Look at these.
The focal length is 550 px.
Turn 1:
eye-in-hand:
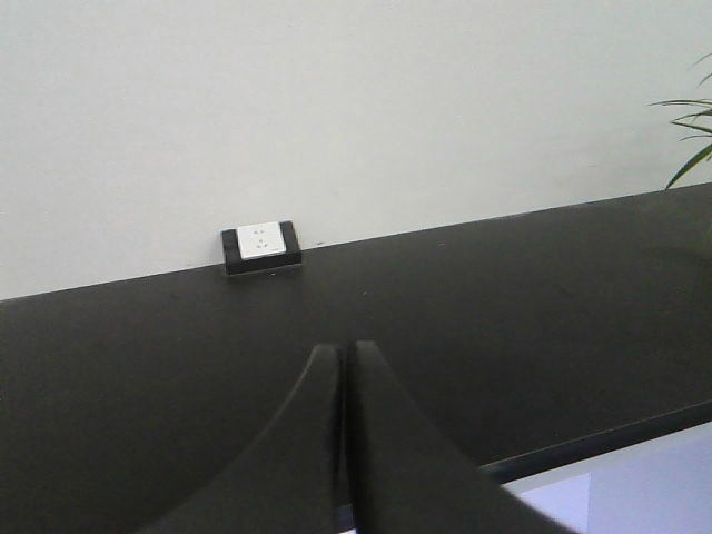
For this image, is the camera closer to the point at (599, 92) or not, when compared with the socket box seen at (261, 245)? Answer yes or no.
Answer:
No.
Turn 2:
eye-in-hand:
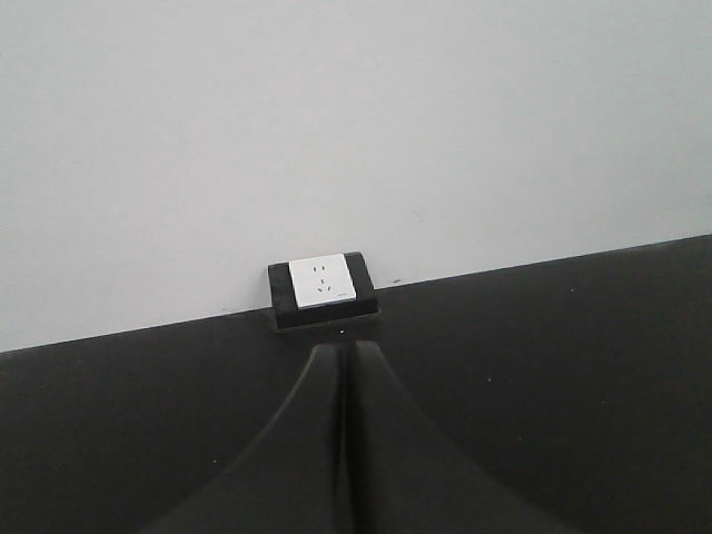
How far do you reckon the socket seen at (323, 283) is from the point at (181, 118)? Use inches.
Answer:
11.8in.
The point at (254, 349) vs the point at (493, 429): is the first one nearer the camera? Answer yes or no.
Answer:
No.
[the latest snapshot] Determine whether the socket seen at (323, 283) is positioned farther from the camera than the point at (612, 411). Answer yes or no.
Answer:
Yes.
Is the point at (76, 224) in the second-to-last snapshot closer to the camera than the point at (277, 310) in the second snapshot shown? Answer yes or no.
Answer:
No.
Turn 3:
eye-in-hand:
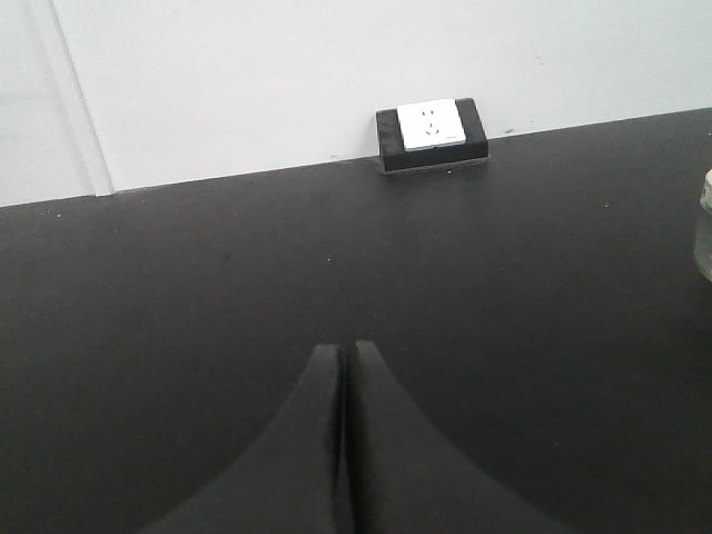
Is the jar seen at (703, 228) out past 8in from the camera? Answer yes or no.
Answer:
Yes.
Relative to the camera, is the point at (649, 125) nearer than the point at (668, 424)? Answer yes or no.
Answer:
No.
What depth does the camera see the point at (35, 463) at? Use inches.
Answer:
13.6in.
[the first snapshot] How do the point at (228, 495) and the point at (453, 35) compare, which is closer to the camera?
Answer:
The point at (228, 495).
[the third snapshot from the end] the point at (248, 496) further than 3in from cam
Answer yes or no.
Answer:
No.
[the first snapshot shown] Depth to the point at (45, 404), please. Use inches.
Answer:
25.2in.
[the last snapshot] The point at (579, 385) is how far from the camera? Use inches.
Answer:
13.6in.
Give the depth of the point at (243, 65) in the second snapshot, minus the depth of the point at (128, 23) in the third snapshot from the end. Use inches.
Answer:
-8.7in.
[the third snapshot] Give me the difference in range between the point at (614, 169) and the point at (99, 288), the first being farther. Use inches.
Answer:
4.2in.
